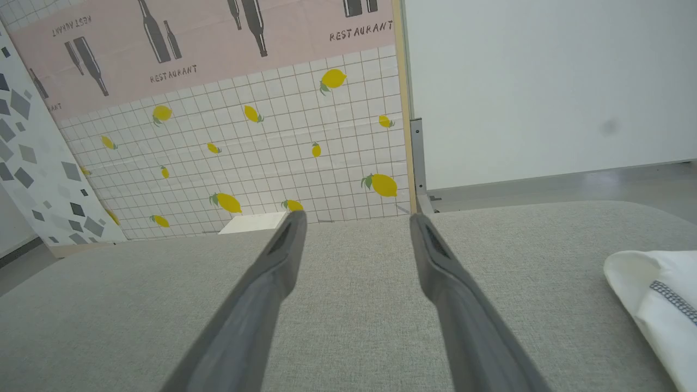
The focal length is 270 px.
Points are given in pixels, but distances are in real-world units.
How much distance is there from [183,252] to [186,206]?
727mm

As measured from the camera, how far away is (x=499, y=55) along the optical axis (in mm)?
863

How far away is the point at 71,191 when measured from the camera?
1.086m

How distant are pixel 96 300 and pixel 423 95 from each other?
39.02 inches

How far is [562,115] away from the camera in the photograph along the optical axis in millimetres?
918

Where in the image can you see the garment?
(654, 300)

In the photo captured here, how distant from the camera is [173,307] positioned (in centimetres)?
30.2

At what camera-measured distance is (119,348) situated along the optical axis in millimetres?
256

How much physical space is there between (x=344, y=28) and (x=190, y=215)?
89.8 cm

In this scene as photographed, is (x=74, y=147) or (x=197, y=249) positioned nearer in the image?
(x=197, y=249)

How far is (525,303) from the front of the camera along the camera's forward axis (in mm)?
224

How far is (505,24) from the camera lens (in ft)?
2.705

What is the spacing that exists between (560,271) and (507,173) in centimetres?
89.6

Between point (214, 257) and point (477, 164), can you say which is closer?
point (214, 257)

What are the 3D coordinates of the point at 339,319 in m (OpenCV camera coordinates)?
(-0.008, 0.114, 0.242)

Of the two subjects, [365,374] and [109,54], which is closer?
[365,374]

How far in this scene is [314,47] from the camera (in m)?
0.743

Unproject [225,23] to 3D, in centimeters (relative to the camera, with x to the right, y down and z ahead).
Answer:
(-34.8, -48.8, 74.3)
